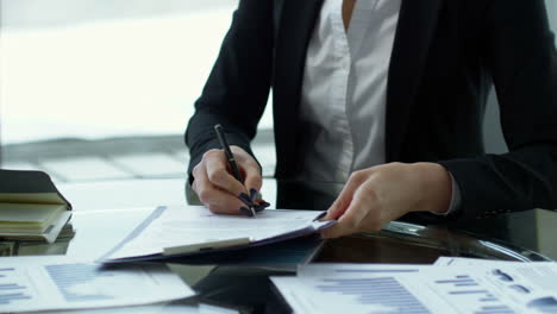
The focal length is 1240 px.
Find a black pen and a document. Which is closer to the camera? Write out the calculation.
Black pen: pixel (230, 158), depth ≈ 156.5 cm
Document: pixel (210, 232), depth ≈ 137.2 cm
Compare the depths: 137.2 < 156.5
Closer: document
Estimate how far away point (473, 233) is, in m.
1.477
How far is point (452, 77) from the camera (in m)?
1.748
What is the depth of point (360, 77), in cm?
178.2
